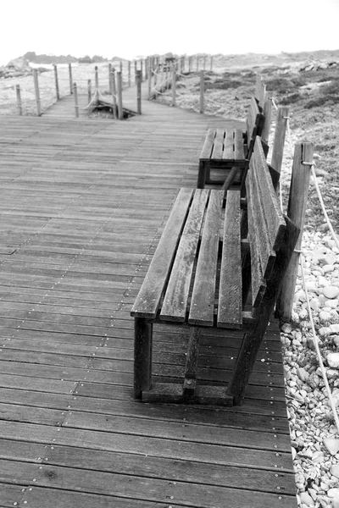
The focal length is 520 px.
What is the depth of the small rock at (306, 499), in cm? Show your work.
Opposite edges: (301, 492), (313, 507)
Actual size ≈ 9.0 cm
Apparent size = √((313 - 301)² + (507 - 492)²) = 19 px
Depth = focal length · actual size / apparent size = 520 · 9.0 / 19 = 246.3 cm
